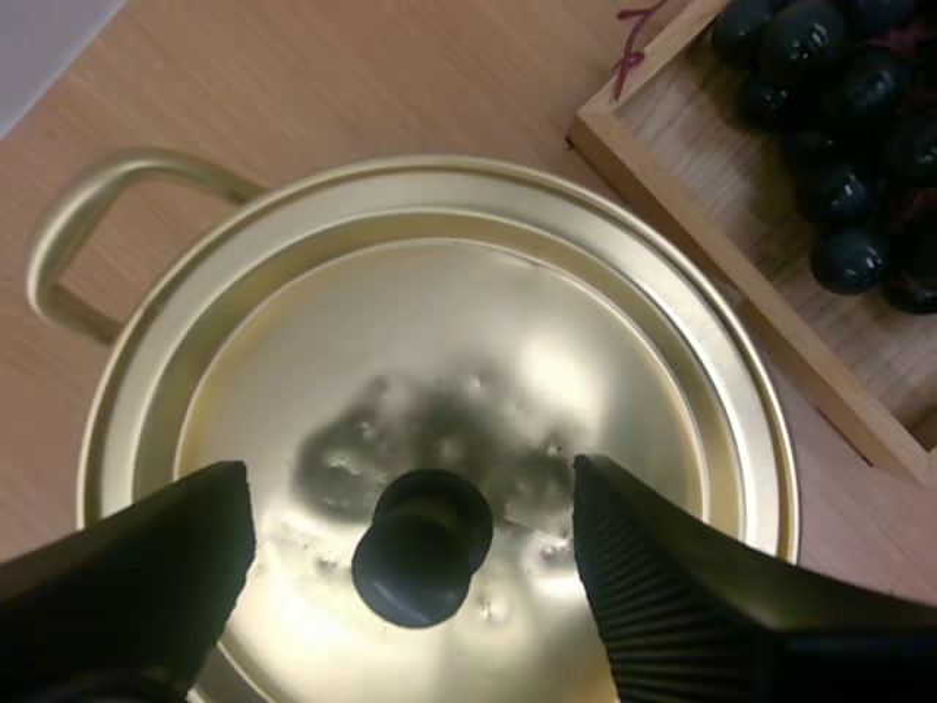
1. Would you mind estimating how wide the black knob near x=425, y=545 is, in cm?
2.3 cm.
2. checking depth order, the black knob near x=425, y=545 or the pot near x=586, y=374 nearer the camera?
The black knob.
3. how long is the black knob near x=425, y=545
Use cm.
3.3 cm.
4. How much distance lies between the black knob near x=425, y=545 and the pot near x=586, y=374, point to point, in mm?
54 mm.
